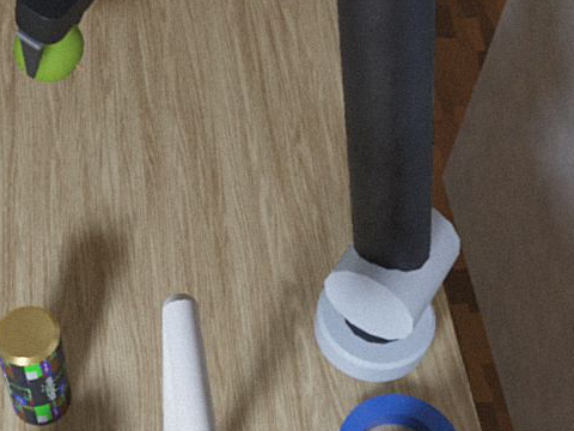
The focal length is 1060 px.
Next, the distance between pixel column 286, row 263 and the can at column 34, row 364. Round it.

Around 31 centimeters.

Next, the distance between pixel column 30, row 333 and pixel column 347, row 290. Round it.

Around 27 centimeters.

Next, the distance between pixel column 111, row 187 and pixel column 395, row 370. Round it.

Around 35 centimeters.

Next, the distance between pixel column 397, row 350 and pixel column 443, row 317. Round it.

Around 8 centimeters.

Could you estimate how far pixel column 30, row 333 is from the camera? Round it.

Around 85 centimeters.

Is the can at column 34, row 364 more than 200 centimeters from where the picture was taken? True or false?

False.

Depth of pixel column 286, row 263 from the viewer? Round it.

Around 106 centimeters.

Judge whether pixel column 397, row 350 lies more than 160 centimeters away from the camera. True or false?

False.

